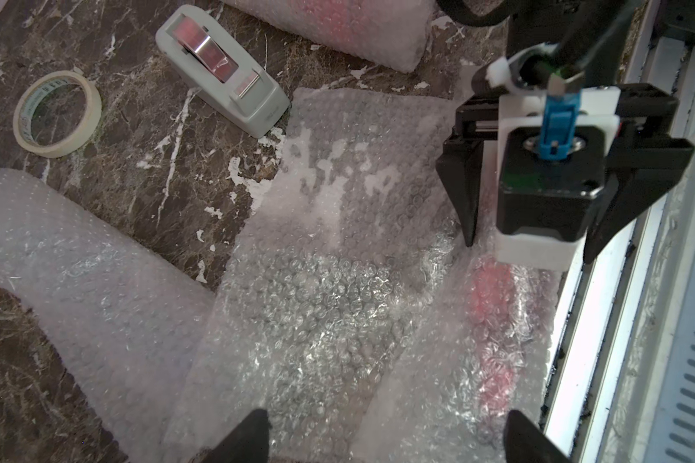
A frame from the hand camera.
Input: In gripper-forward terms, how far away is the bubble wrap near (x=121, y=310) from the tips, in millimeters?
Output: 115
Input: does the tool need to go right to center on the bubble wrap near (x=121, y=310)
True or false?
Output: False.
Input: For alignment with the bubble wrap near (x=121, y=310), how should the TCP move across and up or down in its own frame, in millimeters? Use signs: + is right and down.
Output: -195, 41
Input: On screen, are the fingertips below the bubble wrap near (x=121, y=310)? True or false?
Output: True.
